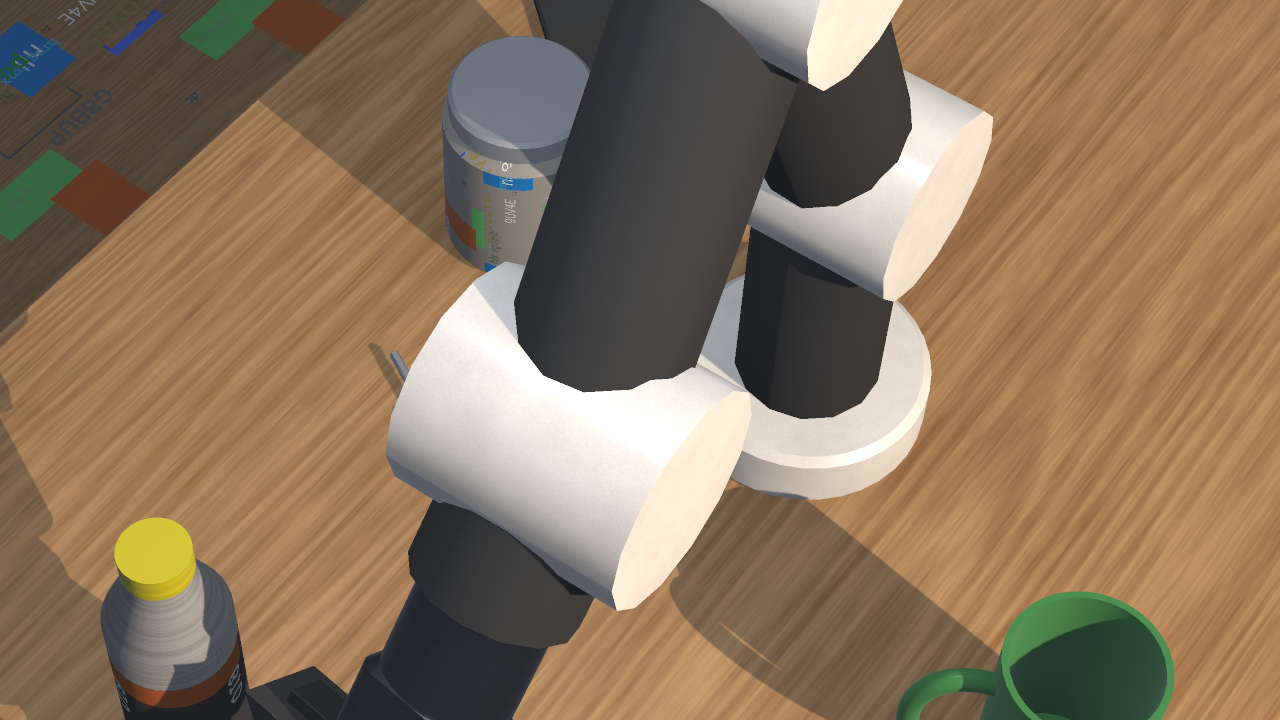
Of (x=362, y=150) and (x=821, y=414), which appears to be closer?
(x=821, y=414)

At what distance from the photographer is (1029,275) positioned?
51.85 inches

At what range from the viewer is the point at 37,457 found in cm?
123.4

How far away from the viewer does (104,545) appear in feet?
3.963

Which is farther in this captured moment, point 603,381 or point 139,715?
point 139,715

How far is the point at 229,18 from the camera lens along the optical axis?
7.803ft

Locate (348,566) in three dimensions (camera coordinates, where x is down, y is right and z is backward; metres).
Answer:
(0.095, -0.133, -1.207)

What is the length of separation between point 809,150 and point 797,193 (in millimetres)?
57

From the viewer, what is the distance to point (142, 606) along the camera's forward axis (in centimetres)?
103.0

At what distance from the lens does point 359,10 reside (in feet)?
4.597

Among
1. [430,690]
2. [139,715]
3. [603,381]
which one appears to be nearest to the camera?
[603,381]

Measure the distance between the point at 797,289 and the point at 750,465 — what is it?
112mm

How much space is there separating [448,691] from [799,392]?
0.303 m

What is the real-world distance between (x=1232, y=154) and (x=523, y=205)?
0.383 meters

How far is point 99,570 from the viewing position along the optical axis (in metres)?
1.200

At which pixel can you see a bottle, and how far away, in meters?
(172, 630), 1.036 meters

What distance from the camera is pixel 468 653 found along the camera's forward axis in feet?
3.122

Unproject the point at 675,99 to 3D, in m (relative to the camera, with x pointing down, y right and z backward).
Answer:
(-0.086, 0.012, -0.868)
